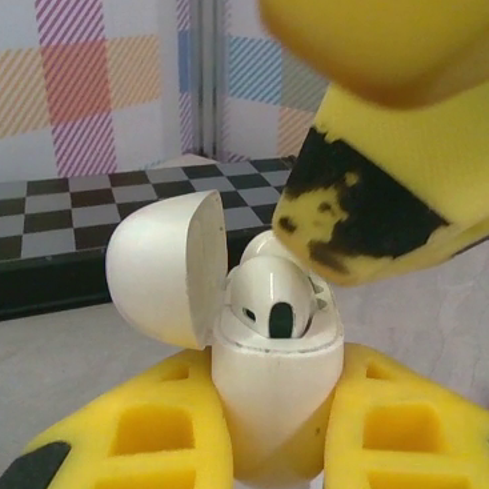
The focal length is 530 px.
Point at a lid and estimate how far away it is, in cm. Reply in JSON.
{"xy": [167, 252], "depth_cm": 7.2}
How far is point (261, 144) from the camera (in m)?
0.778
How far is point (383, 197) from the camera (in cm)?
7.9
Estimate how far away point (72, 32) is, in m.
0.587
